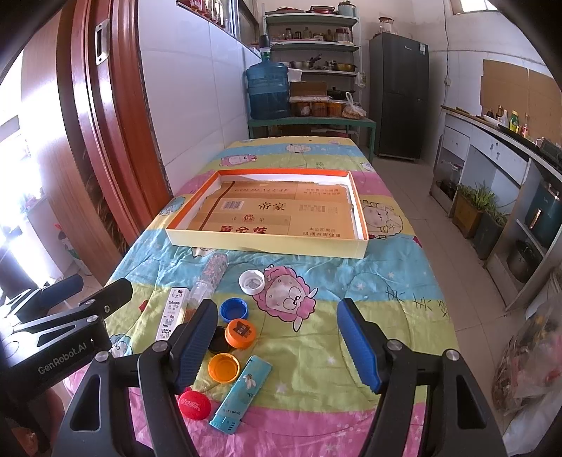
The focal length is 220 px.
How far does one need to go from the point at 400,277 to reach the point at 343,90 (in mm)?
2539

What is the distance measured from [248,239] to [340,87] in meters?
2.520

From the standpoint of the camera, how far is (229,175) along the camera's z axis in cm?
47.1

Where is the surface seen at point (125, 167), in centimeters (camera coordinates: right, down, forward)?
(-30.7, -15.6, 33.1)

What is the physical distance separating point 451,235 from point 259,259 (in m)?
1.381

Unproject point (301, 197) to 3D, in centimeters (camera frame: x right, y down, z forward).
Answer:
(4.3, -9.1, 40.1)

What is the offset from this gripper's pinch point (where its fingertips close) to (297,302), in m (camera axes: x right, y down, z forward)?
(0.020, 0.028, 0.108)

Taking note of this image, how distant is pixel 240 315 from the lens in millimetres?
227

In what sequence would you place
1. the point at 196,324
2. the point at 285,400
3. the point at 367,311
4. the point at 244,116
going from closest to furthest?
the point at 196,324 < the point at 285,400 < the point at 367,311 < the point at 244,116

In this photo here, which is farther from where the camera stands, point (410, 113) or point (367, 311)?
point (410, 113)

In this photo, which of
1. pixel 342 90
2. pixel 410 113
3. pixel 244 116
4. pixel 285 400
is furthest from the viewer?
pixel 342 90

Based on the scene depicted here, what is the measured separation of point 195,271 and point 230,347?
126mm

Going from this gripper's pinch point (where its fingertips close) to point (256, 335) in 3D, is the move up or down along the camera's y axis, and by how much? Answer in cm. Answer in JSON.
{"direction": "down", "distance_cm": 5.2}

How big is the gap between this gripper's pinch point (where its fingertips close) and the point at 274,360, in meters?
0.095

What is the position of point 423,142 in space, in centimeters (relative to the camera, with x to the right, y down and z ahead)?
(168.6, -121.0, 189.2)

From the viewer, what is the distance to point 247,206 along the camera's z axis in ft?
1.260

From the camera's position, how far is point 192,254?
31.0cm

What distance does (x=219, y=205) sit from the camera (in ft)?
1.301

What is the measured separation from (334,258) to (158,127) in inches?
17.98

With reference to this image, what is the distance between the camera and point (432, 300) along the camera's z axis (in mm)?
215

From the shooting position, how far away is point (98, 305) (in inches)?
3.84

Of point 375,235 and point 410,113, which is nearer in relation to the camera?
point 375,235

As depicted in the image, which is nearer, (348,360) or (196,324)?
(196,324)

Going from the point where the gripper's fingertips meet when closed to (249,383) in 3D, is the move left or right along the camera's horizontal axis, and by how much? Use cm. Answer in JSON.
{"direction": "left", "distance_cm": 2.7}

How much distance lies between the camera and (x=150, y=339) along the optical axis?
0.663ft

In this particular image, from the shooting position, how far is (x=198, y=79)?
511mm

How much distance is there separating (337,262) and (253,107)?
1.279 meters
